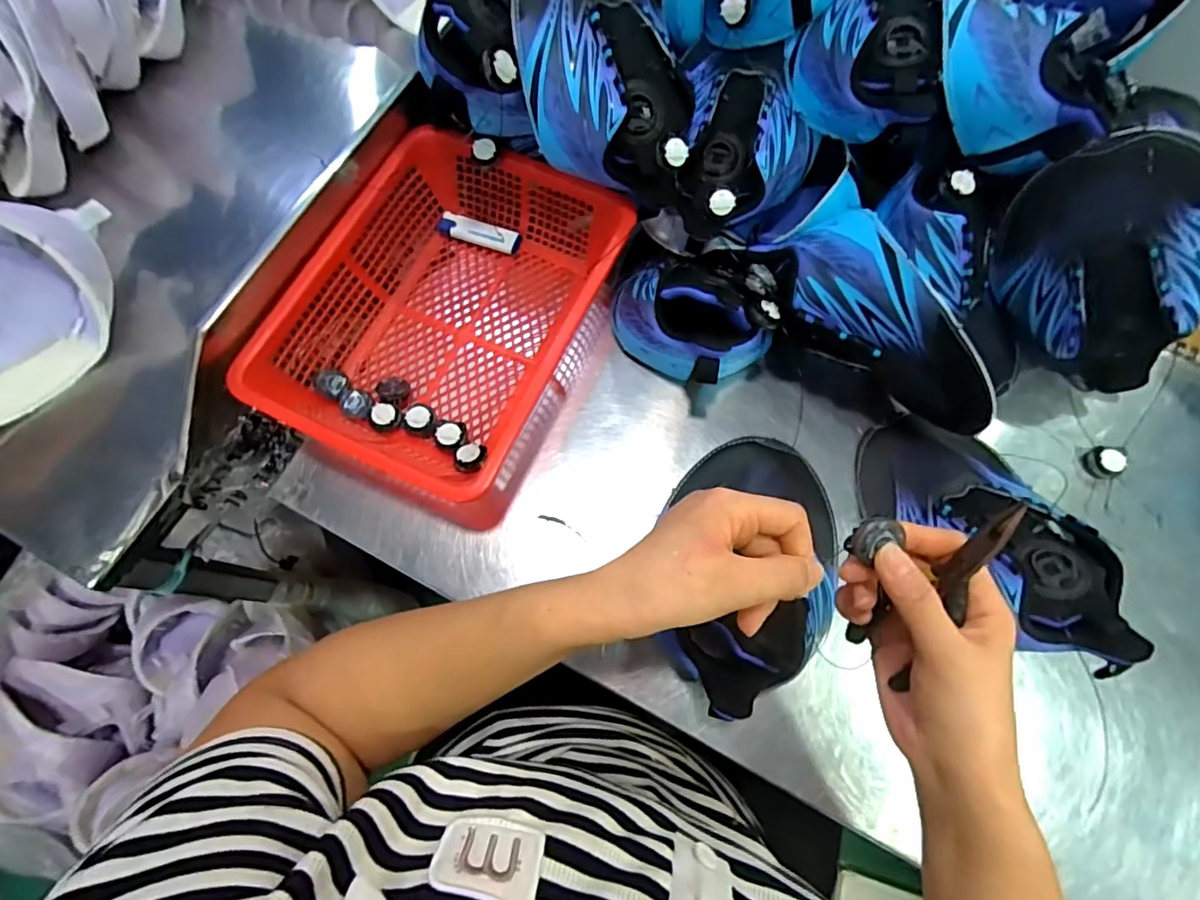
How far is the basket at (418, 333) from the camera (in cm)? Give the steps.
Endpoints: (521, 155), (350, 473)
Actual size ≈ 32.4 cm
Apparent size = √((521 − 350)² + (473 − 155)²) = 361 px
Focal length ≈ 560 px
Distance from the camera = focal length × actual size ÷ apparent size = 560 × 32.4 ÷ 361 = 50.3 cm
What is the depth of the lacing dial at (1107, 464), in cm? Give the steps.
Endpoints: (1080, 462), (1128, 462)
Actual size ≈ 4.1 cm
Apparent size = 1128 − 1080 = 48 px
Distance from the camera = focal length × actual size ÷ apparent size = 560 × 4.1 ÷ 48 = 47.8 cm
